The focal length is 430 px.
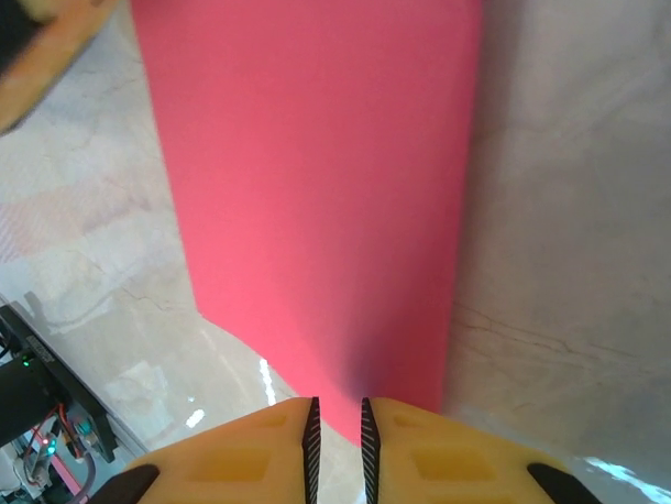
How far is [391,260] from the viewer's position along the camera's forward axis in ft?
0.285

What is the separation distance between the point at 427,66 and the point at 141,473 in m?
0.073

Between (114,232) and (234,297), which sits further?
(114,232)

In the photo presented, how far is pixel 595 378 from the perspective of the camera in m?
0.069

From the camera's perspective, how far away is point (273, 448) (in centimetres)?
6.7

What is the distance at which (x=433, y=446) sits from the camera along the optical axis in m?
0.068

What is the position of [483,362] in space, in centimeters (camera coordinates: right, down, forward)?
(2.8, 2.1, 8.3)

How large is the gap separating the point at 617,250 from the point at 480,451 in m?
0.036

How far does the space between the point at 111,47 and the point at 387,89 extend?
92 mm

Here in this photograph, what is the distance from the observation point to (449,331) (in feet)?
0.278

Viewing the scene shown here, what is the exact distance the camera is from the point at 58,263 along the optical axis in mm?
247

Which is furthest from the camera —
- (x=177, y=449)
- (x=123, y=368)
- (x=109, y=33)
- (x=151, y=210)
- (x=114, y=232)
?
(x=123, y=368)

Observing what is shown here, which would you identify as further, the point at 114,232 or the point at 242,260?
the point at 114,232

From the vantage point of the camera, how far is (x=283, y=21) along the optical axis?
80mm

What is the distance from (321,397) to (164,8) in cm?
10.8

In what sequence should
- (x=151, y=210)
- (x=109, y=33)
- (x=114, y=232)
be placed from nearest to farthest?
(x=109, y=33)
(x=151, y=210)
(x=114, y=232)

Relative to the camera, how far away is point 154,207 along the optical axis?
0.143 meters

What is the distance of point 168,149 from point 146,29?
3.1cm

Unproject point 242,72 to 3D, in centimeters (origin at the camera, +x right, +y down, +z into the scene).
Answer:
(-2.0, -3.8, 9.2)

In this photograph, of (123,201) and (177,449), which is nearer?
(177,449)

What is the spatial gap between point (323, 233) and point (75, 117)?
11.6cm

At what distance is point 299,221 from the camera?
0.327ft

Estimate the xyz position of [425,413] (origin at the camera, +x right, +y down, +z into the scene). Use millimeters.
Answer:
(16, 30, 79)
